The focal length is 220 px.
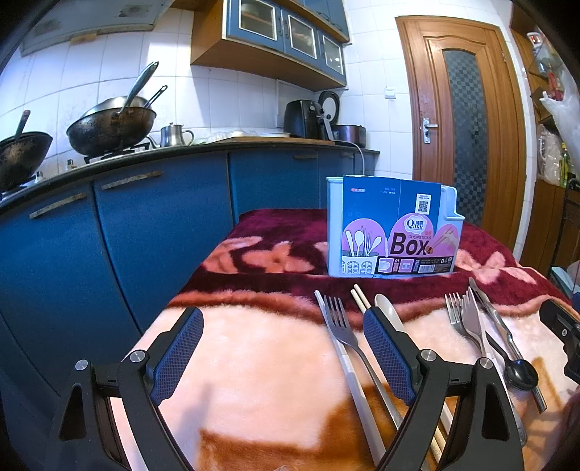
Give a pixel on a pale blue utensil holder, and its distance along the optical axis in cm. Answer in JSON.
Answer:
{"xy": [393, 232], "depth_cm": 23.2}

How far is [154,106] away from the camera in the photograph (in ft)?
2.46

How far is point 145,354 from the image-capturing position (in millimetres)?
67

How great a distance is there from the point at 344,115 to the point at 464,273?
1.64 meters

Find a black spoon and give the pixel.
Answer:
[520,373]

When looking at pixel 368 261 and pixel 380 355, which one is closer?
pixel 380 355

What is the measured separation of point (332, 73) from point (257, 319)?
1638mm

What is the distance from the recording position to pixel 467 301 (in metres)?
0.16

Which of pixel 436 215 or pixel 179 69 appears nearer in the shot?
pixel 436 215

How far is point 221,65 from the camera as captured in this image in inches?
34.71

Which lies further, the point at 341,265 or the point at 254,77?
the point at 254,77

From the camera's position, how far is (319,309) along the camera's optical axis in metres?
0.21

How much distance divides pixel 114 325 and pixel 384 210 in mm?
634

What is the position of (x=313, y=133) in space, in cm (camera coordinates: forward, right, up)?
(114.6, 16.3, 65.2)

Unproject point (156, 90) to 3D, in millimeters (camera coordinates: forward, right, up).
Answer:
(723, -601, 740)

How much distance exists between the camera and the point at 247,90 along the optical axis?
1.09m

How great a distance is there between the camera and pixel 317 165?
36.51 inches

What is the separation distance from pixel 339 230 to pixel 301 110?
3.679 feet

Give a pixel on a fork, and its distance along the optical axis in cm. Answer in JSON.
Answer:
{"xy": [341, 326], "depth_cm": 17.9}

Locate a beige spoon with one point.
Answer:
(386, 308)

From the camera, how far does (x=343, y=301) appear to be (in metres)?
0.21
